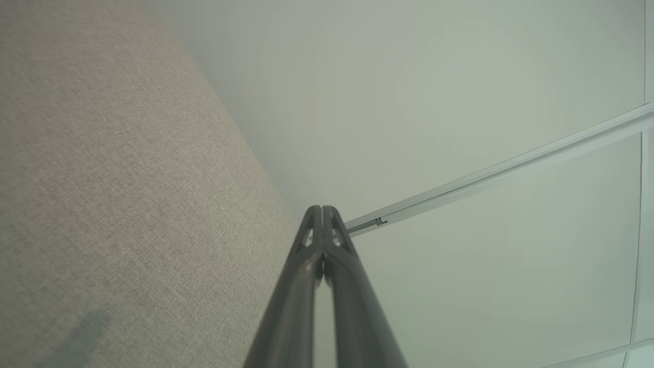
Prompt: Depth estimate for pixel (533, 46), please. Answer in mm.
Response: 561

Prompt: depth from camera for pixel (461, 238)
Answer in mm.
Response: 825

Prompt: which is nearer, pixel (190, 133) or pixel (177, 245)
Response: pixel (177, 245)

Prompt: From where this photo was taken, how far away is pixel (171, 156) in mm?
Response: 232

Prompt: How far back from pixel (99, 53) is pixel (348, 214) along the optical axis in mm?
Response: 580

